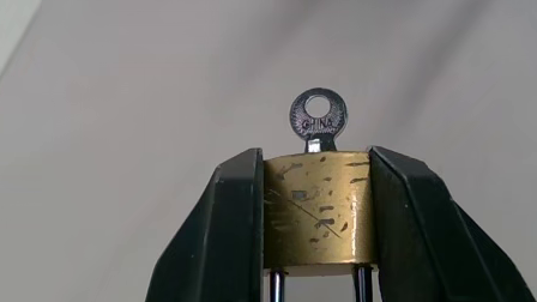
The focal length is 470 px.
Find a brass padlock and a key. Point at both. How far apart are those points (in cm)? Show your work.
Brass padlock: pixel (319, 211), depth ~ 8.9 cm
Key: pixel (319, 119), depth ~ 10.2 cm
Gap in the image plane ~ 1.8 cm
Depth gap = 10.2 - 8.9 = 1.3 cm
Straight-line distance = sqrt(gap in the image plane**2 + depth gap**2) = sqrt(1.8**2 + 1.3**2) = 2.2 cm
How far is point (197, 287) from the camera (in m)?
0.063
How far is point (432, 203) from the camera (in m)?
0.073
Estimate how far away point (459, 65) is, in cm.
20.7
